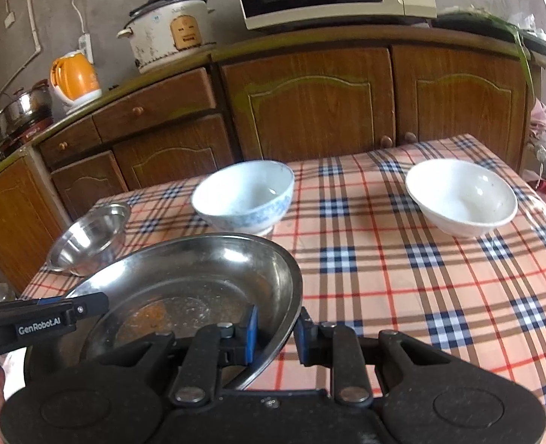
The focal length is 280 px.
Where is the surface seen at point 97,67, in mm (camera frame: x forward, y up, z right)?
(1017, 773, -841)

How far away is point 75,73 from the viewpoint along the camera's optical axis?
0.706 m

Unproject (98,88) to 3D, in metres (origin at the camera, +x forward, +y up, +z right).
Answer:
(0.810, 0.508, -0.638)

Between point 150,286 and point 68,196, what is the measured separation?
950 mm

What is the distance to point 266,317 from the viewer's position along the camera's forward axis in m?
0.158

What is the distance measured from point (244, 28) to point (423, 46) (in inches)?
27.92

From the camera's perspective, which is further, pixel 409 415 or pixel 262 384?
pixel 262 384

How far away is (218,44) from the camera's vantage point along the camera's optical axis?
935 mm

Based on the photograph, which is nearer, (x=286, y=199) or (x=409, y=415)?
(x=409, y=415)

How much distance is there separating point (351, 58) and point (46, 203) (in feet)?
3.717

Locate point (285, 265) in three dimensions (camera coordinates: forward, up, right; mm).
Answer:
(170, -26, 8)

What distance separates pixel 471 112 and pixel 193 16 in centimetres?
79.1

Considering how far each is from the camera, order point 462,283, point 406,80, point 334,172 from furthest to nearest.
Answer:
point 406,80 > point 334,172 > point 462,283

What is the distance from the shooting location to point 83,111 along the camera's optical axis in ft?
2.132

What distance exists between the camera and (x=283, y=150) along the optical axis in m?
0.657

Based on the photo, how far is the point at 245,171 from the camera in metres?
0.397

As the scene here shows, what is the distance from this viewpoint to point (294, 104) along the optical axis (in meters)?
0.588

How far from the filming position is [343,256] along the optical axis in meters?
0.304

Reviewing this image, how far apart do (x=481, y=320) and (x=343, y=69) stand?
0.528 meters

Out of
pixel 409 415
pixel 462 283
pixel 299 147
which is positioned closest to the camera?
pixel 409 415

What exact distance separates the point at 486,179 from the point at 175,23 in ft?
2.743

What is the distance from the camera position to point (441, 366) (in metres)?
0.058

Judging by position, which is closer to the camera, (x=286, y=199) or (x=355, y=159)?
(x=286, y=199)
